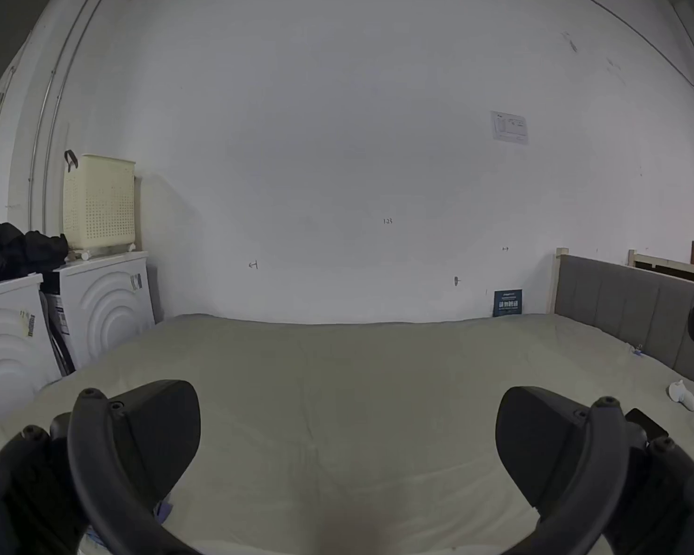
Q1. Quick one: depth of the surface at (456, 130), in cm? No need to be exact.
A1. 110 centimetres

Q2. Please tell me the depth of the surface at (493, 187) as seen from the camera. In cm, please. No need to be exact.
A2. 115 centimetres

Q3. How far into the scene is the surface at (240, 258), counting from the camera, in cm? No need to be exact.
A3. 125 centimetres

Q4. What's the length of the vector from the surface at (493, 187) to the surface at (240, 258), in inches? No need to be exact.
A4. 52 inches

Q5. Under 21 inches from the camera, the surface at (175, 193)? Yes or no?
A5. no

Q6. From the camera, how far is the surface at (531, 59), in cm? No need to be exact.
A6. 97 centimetres

